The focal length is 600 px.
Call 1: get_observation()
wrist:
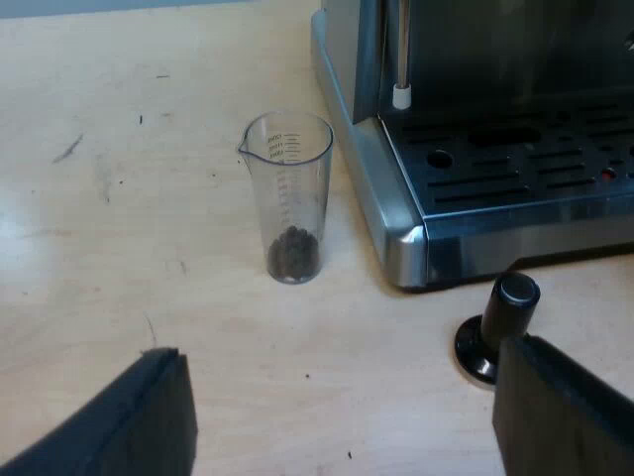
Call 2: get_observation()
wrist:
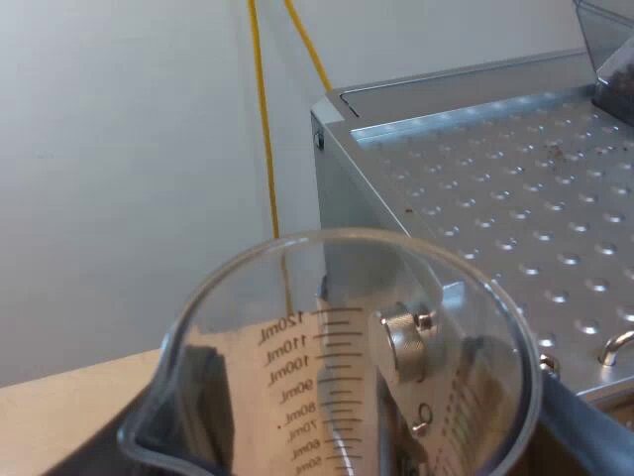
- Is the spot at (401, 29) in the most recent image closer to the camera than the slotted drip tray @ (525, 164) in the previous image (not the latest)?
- Nope.
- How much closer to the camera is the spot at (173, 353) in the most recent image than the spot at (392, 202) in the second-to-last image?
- 30.2 cm.
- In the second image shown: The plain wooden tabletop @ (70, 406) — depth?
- ~62.5 cm.
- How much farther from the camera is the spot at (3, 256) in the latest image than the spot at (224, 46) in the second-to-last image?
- 44.6 cm.
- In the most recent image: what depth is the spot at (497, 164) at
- ~32.4 cm.
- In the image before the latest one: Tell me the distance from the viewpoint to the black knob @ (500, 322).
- ~34.2 cm.
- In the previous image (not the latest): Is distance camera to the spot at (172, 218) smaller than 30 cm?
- Nope.
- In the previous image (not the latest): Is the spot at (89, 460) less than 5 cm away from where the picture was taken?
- Nope.
